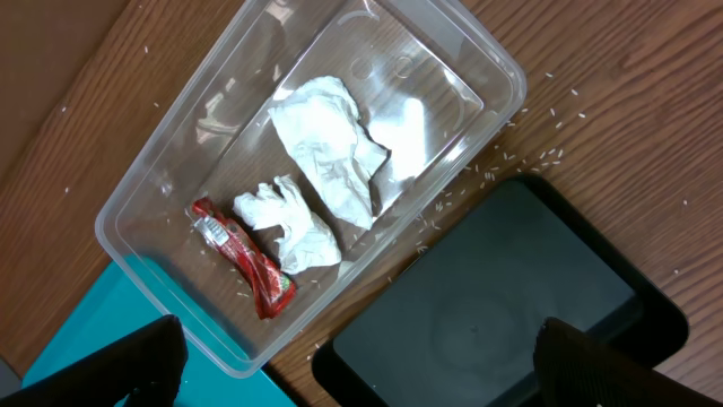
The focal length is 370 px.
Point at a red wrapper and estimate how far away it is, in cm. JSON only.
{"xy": [227, 237], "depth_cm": 36.6}
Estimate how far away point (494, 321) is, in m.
0.34
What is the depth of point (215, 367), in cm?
41.6
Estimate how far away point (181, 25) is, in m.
0.37
